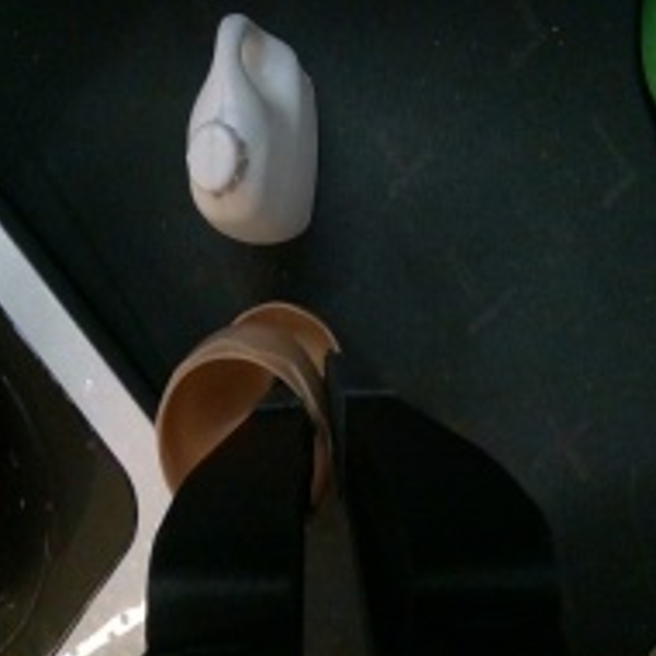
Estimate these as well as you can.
Find a white jug. Give the pixel, then the depth in m.
(250, 132), 0.116 metres

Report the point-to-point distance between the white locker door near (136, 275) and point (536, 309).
The camera can't see the white locker door from here.

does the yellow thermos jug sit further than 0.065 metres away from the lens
No yellow thermos jug in view, so I can't say.

At what distance from the camera does point (260, 101) appear?
around 0.121 metres

